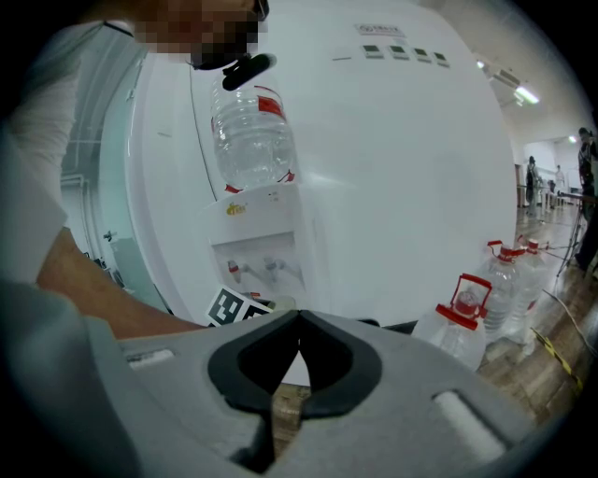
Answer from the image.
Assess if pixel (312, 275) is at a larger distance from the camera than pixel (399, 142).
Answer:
No
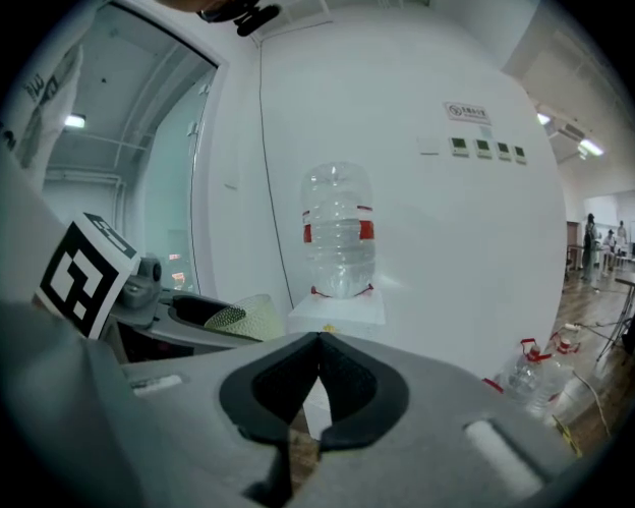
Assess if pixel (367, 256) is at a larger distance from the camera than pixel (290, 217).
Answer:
No
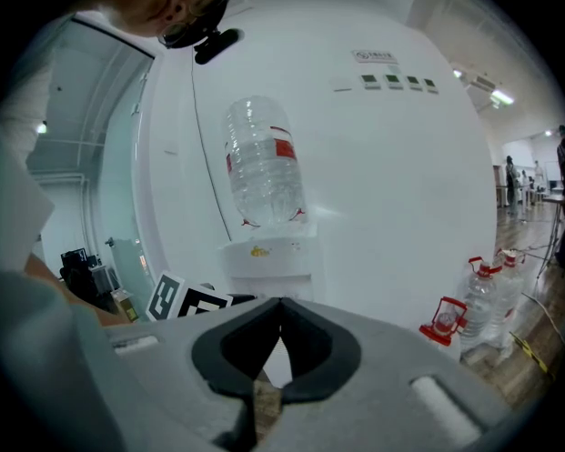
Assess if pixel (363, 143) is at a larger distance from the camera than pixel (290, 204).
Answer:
Yes
